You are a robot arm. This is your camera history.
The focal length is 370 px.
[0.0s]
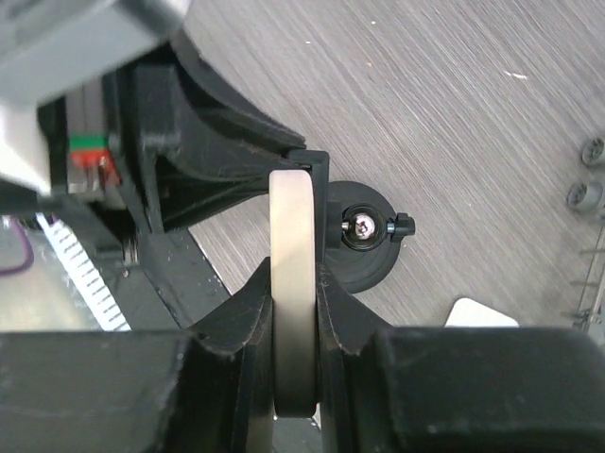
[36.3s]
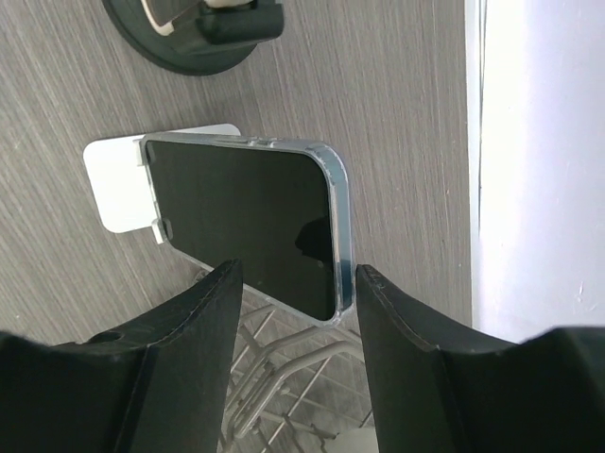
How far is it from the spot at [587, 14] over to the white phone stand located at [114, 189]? ~418 millimetres
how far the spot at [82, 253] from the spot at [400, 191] ~296 millimetres
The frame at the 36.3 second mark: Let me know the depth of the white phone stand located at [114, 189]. ~258 millimetres
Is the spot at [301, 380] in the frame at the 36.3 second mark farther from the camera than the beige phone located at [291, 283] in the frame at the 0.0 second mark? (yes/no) Yes
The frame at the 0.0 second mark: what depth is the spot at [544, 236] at ~368 millimetres
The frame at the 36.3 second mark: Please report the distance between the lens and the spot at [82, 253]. ~265 millimetres
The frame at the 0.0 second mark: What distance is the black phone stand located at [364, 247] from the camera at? ~197 millimetres
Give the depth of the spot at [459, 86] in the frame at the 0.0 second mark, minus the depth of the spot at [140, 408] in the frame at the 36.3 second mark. 323 millimetres
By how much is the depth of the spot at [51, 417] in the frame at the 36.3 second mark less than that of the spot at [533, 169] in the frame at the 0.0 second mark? 330 millimetres
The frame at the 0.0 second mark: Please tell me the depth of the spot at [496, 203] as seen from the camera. ~372 millimetres
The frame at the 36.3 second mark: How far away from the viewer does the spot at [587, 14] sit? ~322 millimetres
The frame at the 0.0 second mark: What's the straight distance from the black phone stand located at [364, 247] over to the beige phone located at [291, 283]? ~105 millimetres
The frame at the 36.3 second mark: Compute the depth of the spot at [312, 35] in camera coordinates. ~300 millimetres
